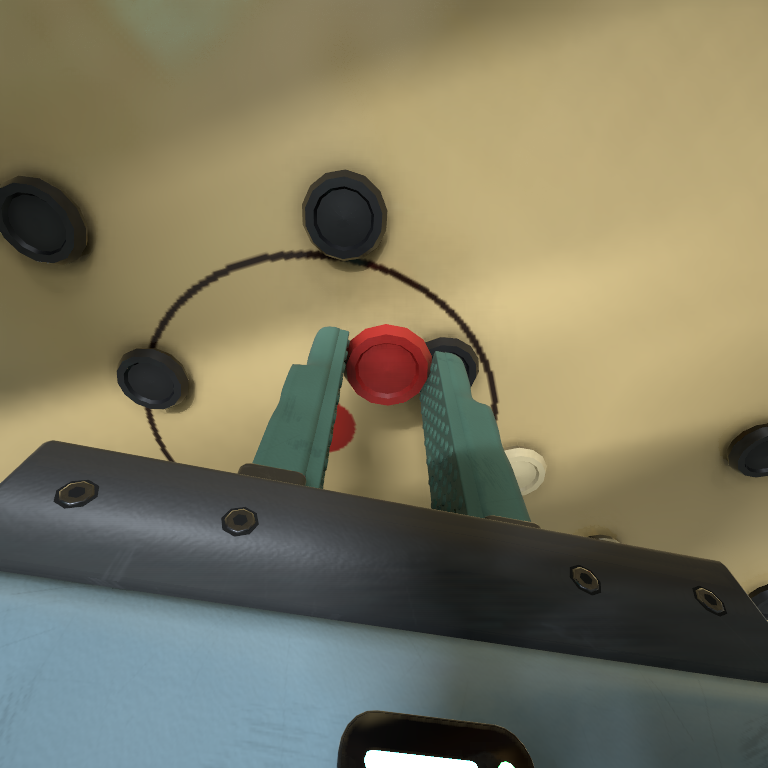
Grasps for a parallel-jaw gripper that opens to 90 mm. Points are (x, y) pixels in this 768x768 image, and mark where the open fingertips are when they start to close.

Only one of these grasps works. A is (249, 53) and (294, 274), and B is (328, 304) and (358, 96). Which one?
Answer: B

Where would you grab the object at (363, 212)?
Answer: [[278, 173], [409, 250]]

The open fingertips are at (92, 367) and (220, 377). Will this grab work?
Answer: Yes

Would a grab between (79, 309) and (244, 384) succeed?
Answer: No

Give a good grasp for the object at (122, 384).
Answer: [[102, 335], [206, 410]]

